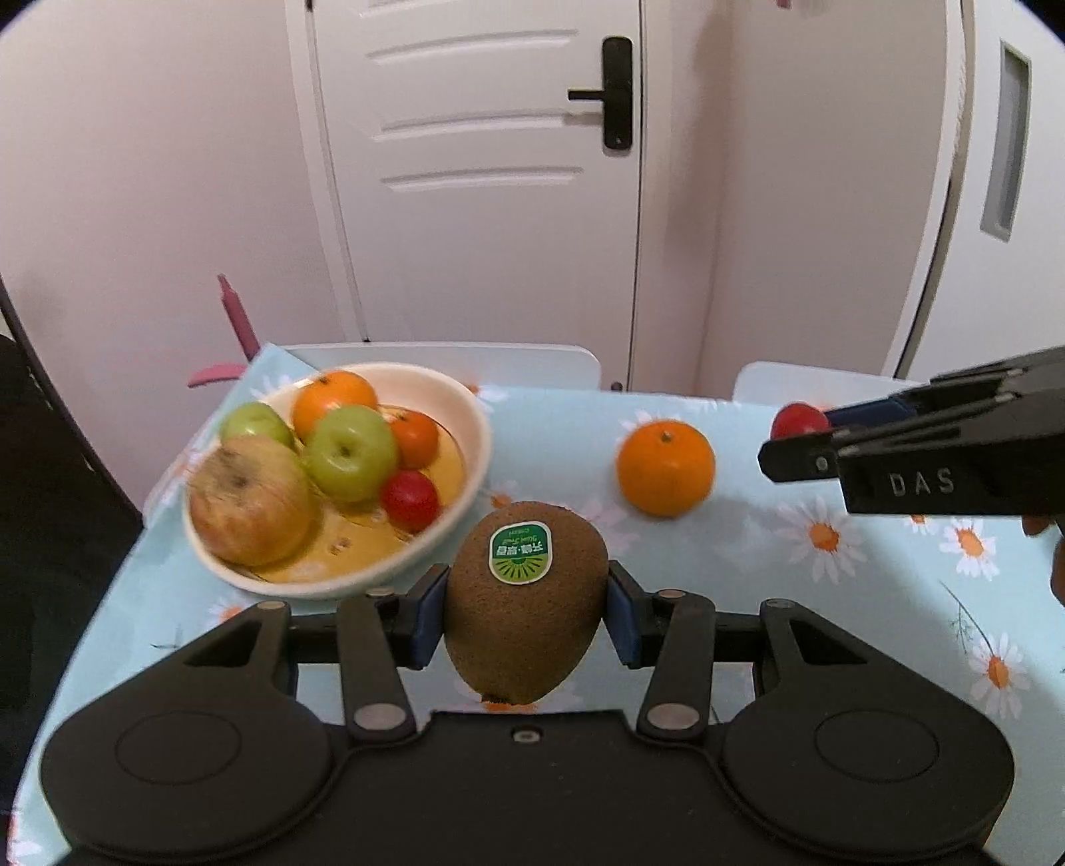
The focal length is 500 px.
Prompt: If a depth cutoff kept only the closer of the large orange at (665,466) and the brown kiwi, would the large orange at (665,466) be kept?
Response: no

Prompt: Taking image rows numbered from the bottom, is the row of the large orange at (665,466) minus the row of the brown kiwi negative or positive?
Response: positive

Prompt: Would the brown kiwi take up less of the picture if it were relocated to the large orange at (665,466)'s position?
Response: yes

